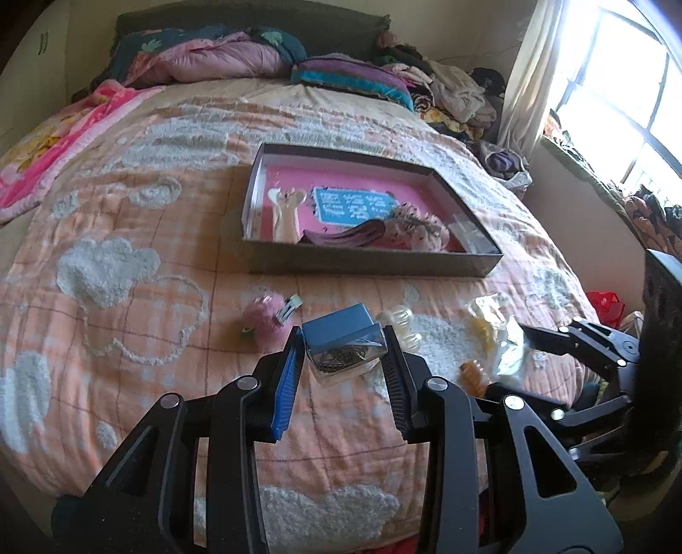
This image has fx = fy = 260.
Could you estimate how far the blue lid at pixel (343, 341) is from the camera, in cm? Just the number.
10.0
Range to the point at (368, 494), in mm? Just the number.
137
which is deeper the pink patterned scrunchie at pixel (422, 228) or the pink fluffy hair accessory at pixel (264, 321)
pink patterned scrunchie
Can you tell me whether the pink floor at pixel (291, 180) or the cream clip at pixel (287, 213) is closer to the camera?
cream clip
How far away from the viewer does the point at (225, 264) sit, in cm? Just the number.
22.7
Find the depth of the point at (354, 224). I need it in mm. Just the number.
310
